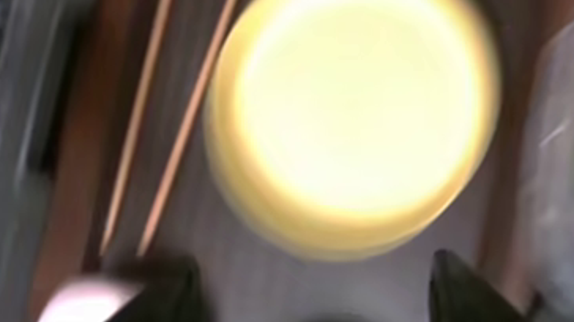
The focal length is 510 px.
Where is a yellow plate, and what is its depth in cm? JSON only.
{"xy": [354, 103], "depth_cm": 33.7}
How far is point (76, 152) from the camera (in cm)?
43.0
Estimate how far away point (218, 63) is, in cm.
36.0
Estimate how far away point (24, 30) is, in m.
0.392
